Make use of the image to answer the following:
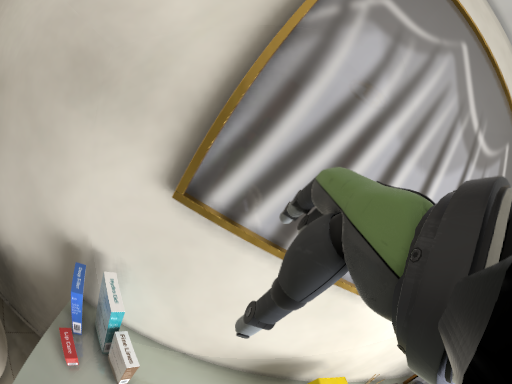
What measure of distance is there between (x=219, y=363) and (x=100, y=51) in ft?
3.003

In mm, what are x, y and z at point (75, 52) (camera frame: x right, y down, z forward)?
(-379, -293, 260)

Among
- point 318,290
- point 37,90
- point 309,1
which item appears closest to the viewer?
point 318,290

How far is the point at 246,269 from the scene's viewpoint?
419 mm

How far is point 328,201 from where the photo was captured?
10.2cm

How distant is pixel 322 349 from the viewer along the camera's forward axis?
0.544m

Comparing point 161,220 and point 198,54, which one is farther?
point 161,220

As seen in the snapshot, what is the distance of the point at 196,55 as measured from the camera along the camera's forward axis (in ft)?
0.962

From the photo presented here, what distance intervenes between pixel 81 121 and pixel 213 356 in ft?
2.422

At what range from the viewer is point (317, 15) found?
263 millimetres

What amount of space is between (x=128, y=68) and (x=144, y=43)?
0.054 metres

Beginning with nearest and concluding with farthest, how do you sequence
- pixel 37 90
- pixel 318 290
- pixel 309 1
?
pixel 318 290, pixel 309 1, pixel 37 90

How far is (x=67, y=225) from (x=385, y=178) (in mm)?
724

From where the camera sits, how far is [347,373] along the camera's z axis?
64.7cm

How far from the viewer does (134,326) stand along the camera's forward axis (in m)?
0.483

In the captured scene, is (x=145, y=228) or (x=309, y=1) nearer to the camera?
(x=309, y=1)

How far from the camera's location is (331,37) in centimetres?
27.7

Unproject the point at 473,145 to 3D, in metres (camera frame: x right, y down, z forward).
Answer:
(0.576, -0.123, 0.340)

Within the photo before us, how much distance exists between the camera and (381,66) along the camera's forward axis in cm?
29.2

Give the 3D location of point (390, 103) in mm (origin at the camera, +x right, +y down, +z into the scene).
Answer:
(248, -163, 313)

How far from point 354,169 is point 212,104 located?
0.268 m

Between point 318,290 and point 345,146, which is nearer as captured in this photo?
point 318,290

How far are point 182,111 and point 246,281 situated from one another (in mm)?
358
